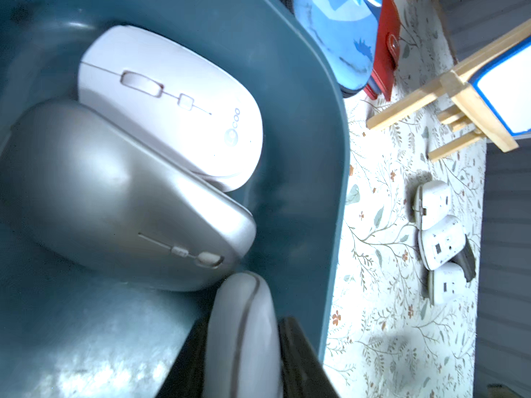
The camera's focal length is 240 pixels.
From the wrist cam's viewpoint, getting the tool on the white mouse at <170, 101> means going up.
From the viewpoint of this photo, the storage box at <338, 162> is 0.13 m away.
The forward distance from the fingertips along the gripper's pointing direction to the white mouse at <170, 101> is 0.05 m.
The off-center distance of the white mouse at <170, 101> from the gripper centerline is 0.03 m to the left.
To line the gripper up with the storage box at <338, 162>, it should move 0.05 m to the right and 0.04 m up.
